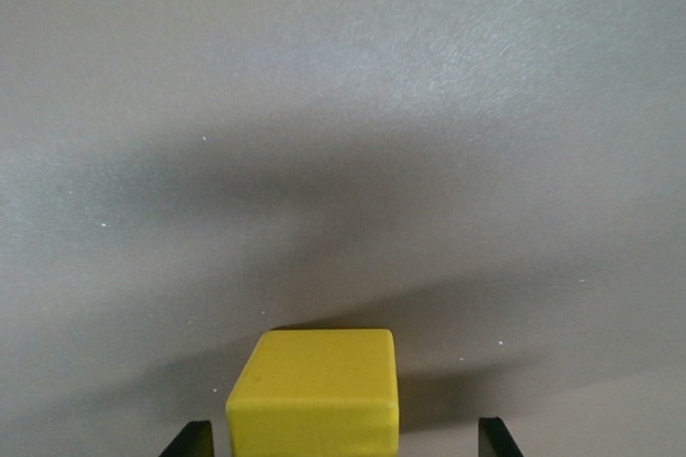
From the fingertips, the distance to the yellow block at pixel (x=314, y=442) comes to 3 cm.
